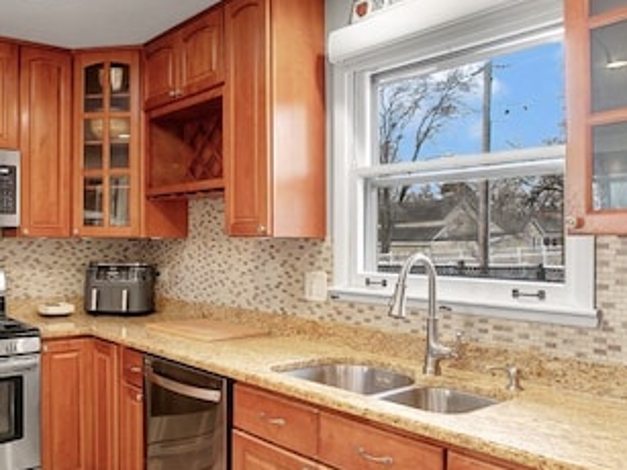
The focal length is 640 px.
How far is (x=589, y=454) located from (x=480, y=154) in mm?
1194

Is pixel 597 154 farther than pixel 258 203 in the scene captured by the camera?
No

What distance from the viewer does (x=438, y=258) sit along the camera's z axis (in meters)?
2.60

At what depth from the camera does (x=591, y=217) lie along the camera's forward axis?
5.76ft

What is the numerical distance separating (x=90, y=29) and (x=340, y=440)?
7.69 ft

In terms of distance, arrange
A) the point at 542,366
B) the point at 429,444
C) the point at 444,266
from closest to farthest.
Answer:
the point at 429,444
the point at 542,366
the point at 444,266

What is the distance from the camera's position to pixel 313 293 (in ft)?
9.32

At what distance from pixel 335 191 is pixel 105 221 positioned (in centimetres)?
139

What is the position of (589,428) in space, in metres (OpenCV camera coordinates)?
(0.65, 0.47, 1.70)

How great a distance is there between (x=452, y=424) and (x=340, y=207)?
128 centimetres

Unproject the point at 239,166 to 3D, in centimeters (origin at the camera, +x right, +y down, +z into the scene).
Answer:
(-33, -30, 273)

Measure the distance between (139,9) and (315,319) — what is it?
1.62 m

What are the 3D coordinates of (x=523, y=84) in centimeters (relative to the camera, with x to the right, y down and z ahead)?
(70, -52, 237)

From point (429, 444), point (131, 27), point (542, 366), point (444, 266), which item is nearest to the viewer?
point (429, 444)

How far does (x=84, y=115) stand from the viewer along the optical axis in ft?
11.1

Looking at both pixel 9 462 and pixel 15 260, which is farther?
pixel 15 260

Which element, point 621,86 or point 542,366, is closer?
point 621,86

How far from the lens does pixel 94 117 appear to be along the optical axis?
3.40m

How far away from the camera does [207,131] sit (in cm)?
344

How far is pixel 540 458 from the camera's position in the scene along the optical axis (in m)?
1.47

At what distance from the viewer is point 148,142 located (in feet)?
11.1

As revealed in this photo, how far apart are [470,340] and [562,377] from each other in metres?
0.32

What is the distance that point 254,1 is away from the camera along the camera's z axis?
2.64 meters
